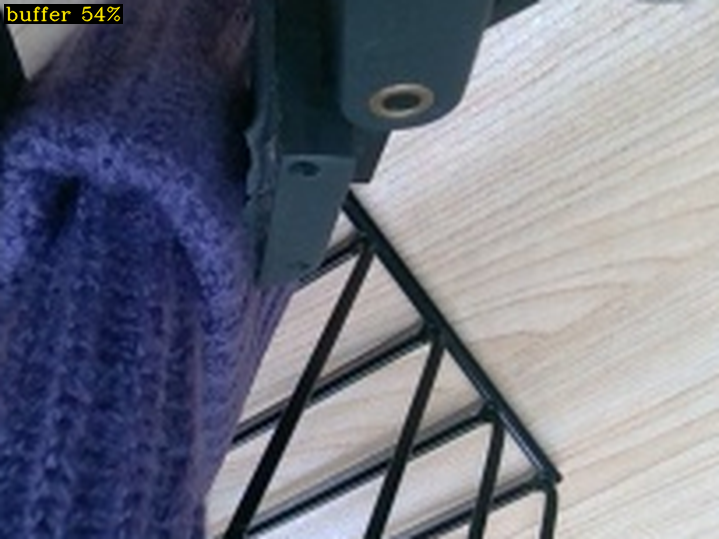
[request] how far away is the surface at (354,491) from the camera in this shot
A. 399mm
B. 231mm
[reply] B
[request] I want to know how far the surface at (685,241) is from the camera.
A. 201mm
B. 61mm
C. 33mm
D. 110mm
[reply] A
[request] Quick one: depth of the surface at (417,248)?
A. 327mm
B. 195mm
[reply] B
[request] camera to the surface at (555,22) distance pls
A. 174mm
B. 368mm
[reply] A
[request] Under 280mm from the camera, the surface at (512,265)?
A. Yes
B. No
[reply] A
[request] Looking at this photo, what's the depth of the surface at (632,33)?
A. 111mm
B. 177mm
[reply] B
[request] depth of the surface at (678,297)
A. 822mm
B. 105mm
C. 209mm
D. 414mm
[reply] C
